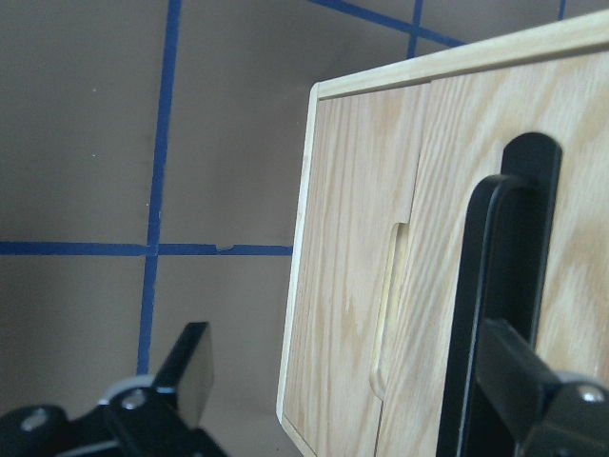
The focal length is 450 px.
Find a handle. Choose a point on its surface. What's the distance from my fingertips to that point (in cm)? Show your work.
Where the fingertips would meet: at (344, 335), depth ≈ 15.9 cm
Handle: at (510, 208), depth ≈ 20.4 cm
Ahead = object depth - fingertip depth = 20.4 - 15.9 = 4.5 cm
Right of the fingertips ≈ 7.9 cm
Down from the fingertips ≈ -4.7 cm
Straight-line distance = √(ahead² + right² + down²) = √(4.5² + 7.9² + (-4.7)²) = 10.2 cm
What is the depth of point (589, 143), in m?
0.19
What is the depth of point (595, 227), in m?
0.18
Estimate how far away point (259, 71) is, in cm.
38.7
